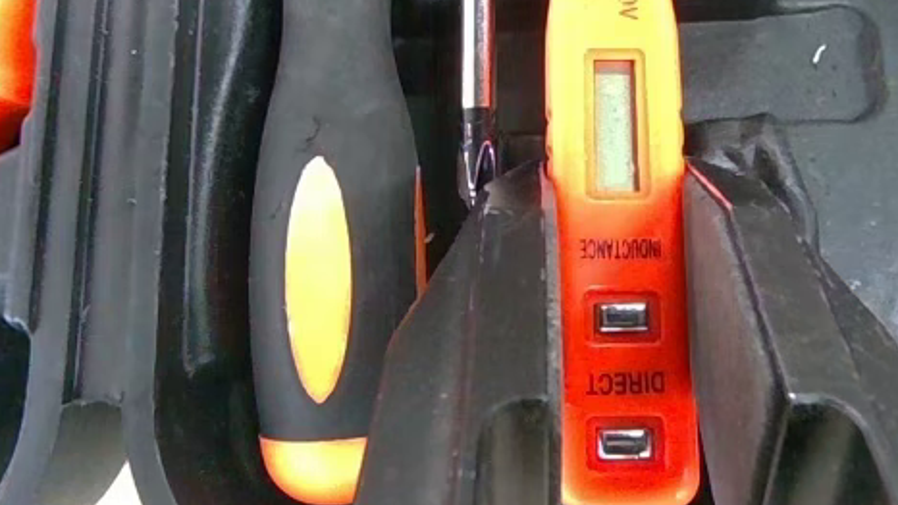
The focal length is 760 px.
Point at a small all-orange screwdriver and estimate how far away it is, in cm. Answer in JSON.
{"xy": [611, 70], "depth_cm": 9.4}
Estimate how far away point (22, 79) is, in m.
0.10
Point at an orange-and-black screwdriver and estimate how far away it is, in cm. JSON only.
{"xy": [332, 263], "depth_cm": 9.7}
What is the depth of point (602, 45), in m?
0.10
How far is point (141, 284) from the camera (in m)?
0.09
